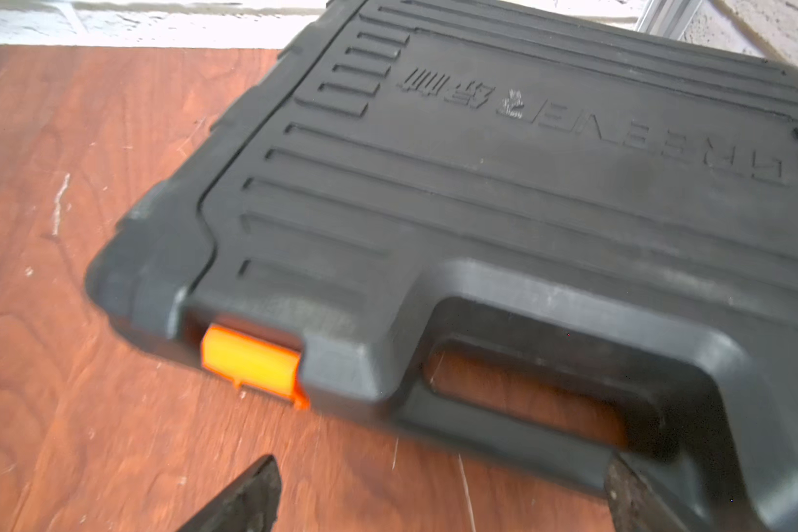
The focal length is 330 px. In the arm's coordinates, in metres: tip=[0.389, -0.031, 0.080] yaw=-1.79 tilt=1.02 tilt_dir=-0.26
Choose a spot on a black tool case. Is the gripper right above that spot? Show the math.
Black tool case: at (550, 176)
Spot straight below the gripper: (433, 485)
Gap right in the image ≈ 0.046 m
Gap up in the image ≈ 0.113 m
Image right, in the arm's axes = (cos(yaw), sin(yaw)) = (cos(-1.79), sin(-1.79)) = (-0.217, -0.976)
Image up, in the arm's axes = (-sin(yaw), cos(yaw)) = (0.976, -0.217)
Move = gap right * image right + gap up * image up = 0.046 * (-0.217, -0.976) + 0.113 * (0.976, -0.217) = (0.100, -0.069) m
New position = tip + move = (0.389, -0.031) + (0.100, -0.069) = (0.489, -0.100) m
Length of the move = sqrt(0.100^2 + (-0.069)^2) = 0.121 m
Lined up (within 0.02 m)? 0.121 >= 0.02, so no
